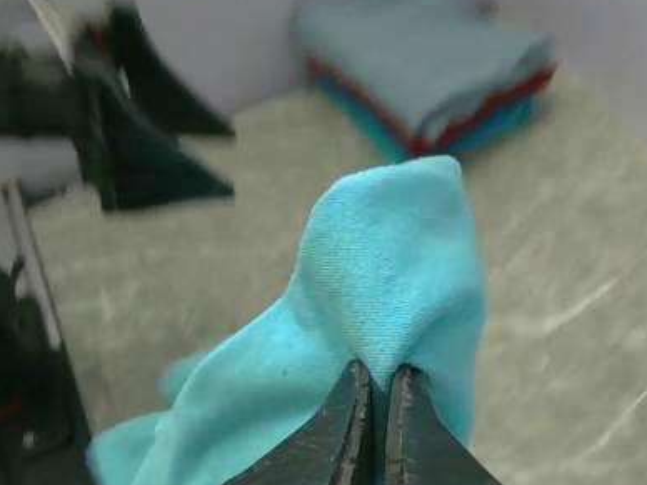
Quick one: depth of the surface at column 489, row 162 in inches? 31 inches
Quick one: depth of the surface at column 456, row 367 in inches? 6 inches
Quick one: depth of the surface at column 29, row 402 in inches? 27 inches
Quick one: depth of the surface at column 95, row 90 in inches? 16 inches
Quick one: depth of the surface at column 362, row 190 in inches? 5 inches
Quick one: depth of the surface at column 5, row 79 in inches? 18 inches
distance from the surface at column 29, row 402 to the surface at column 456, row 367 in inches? 25 inches
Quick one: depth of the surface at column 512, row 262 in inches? 27 inches
